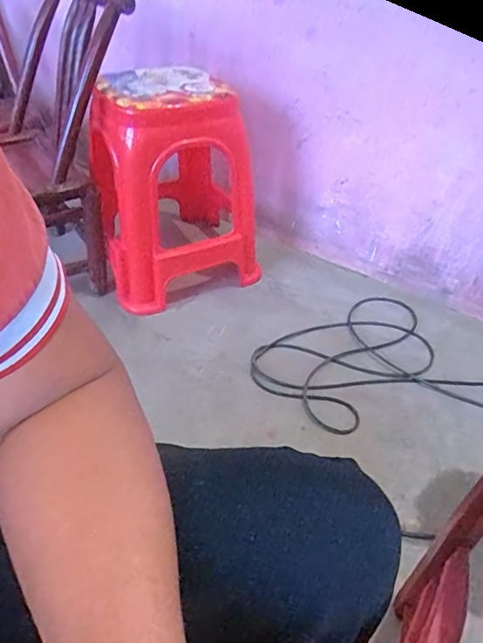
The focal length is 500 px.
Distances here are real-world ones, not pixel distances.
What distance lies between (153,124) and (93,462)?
87.6cm

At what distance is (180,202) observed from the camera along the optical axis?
1419mm

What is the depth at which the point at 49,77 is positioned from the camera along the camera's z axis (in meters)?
1.05

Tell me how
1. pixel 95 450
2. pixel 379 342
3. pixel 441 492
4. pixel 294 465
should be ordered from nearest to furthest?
pixel 95 450 < pixel 294 465 < pixel 441 492 < pixel 379 342

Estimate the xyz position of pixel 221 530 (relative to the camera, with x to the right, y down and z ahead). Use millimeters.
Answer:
(-13, 142, 337)

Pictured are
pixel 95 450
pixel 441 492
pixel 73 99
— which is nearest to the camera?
pixel 95 450

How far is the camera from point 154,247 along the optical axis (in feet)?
3.49

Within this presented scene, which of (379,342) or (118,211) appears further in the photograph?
(379,342)

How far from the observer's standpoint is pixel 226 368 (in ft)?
3.58

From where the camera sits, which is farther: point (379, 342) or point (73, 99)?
point (379, 342)

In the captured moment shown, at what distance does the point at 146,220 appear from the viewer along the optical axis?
1.03 meters

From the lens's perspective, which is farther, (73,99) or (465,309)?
(465,309)

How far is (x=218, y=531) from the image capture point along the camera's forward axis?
1.108 feet

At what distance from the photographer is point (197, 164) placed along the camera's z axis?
1224mm

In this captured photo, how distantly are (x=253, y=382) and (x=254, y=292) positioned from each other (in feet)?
0.97

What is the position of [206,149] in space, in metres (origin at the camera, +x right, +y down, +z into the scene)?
(-0.082, -0.401, 1.154)

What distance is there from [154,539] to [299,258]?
117.8 cm

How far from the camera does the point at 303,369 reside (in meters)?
1.09

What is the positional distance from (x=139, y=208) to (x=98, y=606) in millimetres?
898

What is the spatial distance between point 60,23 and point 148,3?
10.26 inches

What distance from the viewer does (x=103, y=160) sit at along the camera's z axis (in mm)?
1041

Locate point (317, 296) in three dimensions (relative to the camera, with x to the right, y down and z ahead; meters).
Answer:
(0.201, -0.065, 1.302)

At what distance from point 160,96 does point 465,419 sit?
897mm
